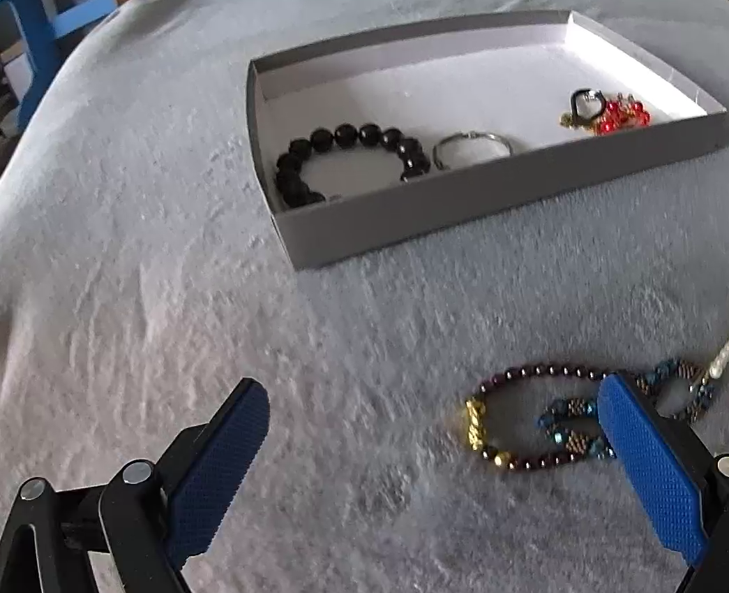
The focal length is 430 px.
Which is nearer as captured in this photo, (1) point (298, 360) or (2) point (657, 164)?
(1) point (298, 360)

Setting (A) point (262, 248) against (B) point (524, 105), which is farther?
(B) point (524, 105)

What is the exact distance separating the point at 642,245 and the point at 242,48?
0.421 m

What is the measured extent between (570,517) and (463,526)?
1.43 inches

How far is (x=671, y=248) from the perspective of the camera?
0.572 ft

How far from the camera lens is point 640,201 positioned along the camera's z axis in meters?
0.196

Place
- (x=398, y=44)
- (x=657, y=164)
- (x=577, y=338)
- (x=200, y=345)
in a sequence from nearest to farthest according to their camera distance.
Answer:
(x=577, y=338), (x=200, y=345), (x=657, y=164), (x=398, y=44)

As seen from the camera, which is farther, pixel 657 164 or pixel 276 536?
pixel 657 164

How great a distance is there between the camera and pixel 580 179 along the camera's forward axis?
199mm

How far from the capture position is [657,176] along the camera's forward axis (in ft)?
0.677

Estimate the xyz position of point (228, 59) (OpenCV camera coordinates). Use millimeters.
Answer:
(-148, -234, 377)

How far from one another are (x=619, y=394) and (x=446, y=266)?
0.107m

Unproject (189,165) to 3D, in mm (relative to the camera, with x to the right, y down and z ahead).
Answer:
(-121, -84, 263)

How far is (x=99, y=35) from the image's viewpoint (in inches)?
18.27

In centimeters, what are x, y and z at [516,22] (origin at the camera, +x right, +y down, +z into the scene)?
(12.3, -23.6, 29.9)

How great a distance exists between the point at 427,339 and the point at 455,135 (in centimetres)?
13.8

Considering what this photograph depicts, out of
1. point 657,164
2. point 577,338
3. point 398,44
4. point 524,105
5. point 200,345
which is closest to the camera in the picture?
point 577,338

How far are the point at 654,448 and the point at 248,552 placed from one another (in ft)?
0.417

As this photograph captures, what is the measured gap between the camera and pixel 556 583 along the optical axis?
0.105 m

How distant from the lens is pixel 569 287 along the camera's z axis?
0.171 metres

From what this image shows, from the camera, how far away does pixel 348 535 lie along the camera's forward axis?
0.415 ft

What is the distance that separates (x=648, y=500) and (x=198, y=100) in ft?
1.274

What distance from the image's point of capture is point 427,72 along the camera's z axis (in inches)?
11.72
